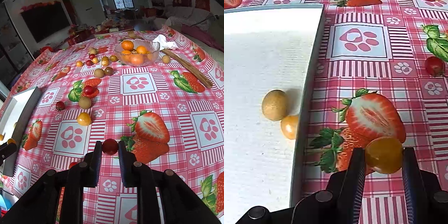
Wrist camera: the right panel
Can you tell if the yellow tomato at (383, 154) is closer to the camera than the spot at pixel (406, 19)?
yep
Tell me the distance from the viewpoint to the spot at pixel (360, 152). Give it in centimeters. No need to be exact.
11 centimeters or so.
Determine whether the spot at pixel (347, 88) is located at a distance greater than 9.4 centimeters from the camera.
yep
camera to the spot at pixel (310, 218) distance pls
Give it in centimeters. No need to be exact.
Depth: 7 centimeters.
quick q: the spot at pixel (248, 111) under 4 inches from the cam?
nope
